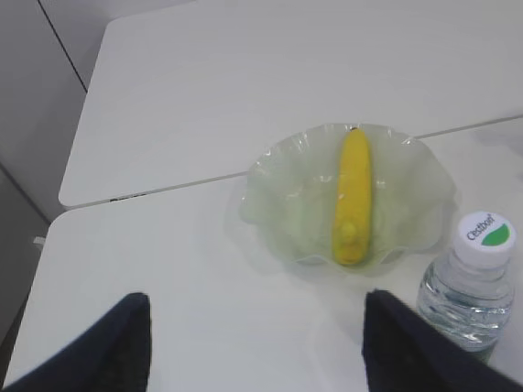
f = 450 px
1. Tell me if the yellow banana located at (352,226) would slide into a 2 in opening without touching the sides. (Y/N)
Y
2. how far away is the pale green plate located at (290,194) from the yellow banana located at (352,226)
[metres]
0.157 m
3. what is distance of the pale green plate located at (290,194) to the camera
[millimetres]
539 mm
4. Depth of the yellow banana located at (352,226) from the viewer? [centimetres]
38.9 cm
